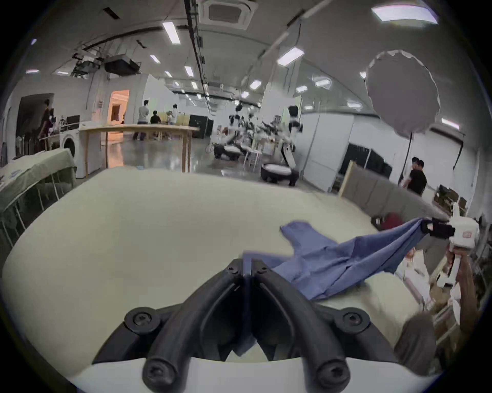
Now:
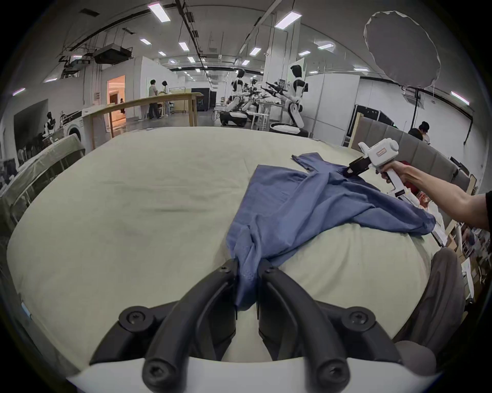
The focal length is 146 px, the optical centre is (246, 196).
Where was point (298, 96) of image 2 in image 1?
[292, 136]
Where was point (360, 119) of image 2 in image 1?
[353, 167]
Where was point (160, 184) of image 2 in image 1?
[149, 274]
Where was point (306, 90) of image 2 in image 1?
[300, 130]
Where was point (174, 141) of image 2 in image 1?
[162, 199]
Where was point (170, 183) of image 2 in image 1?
[159, 276]
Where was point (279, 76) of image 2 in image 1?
[275, 112]
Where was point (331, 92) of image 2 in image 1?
[324, 131]
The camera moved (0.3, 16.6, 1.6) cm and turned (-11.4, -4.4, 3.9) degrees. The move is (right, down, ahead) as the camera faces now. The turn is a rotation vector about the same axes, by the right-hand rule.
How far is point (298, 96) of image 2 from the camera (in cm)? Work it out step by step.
Match in image 1: (292, 136)
Lens distortion: too large to triangulate
Depth by eye ≈ 194.7 cm
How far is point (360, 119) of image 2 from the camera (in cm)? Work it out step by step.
Match in image 1: (353, 167)
Lens distortion: too large to triangulate
Depth by eye ≈ 94.2 cm
